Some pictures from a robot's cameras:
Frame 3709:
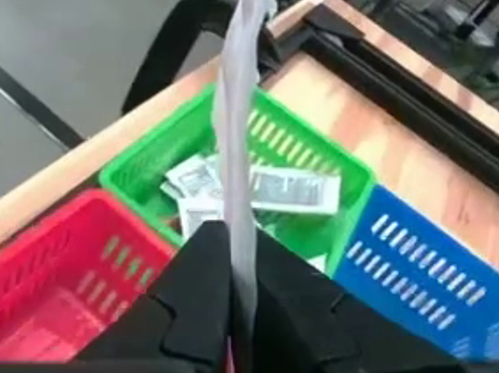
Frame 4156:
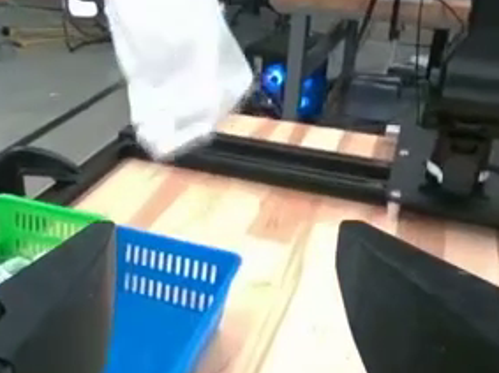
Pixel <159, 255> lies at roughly 17.2 inches from the camera.
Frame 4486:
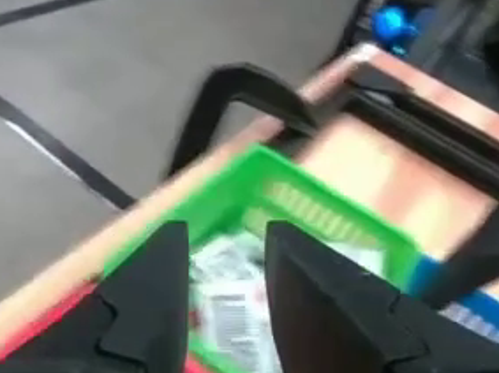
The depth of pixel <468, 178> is 20.8 inches.
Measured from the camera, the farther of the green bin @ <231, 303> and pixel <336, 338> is the green bin @ <231, 303>.
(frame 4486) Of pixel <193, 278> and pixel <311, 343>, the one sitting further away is pixel <193, 278>.
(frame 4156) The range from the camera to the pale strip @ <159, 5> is 4.2 inches.
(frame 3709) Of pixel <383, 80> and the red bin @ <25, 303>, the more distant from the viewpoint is pixel <383, 80>.
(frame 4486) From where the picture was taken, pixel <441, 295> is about 8.8 inches away.
